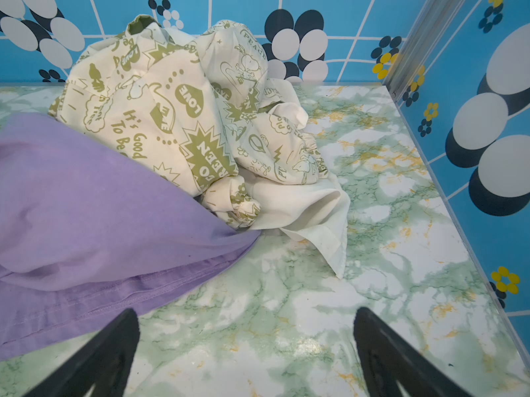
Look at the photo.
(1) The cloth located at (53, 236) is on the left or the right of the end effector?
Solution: Left.
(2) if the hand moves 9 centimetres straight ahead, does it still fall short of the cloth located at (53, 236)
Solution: Yes.
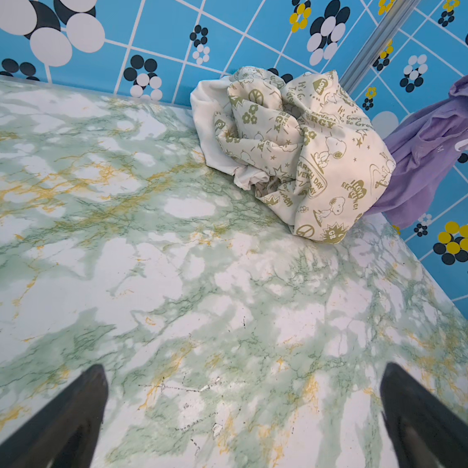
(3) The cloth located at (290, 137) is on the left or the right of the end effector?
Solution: Right.
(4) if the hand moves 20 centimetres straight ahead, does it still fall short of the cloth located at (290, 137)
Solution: Yes.
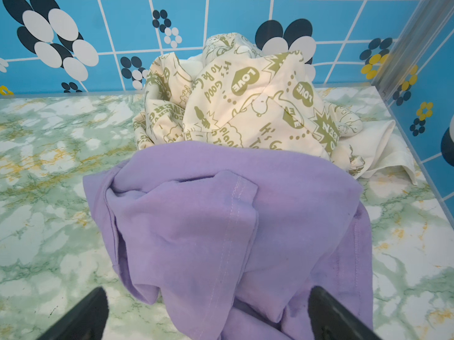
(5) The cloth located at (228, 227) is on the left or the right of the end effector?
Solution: Right.
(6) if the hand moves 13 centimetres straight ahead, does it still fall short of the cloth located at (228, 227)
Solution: No.
